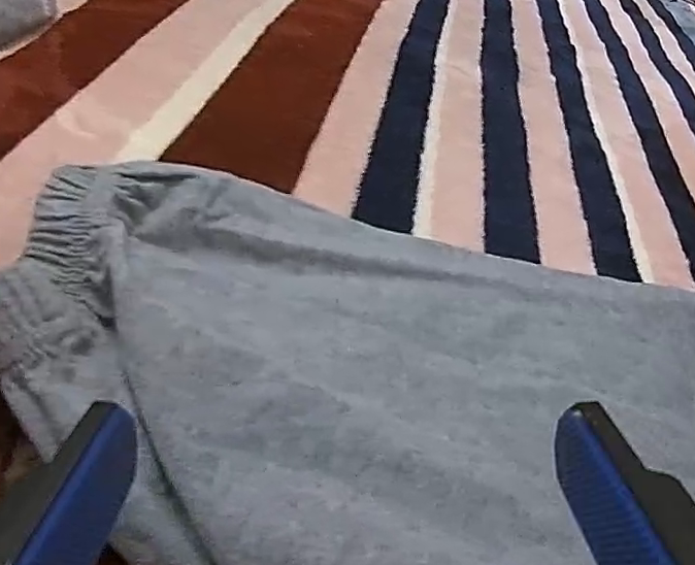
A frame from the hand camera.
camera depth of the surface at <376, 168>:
35.9 centimetres
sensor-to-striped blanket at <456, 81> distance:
47.1 centimetres
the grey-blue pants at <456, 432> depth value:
22.9 centimetres
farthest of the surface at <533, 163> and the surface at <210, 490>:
the surface at <533, 163>
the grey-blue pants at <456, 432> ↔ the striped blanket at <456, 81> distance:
32.4 centimetres
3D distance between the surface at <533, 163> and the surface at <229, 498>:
32.0 centimetres
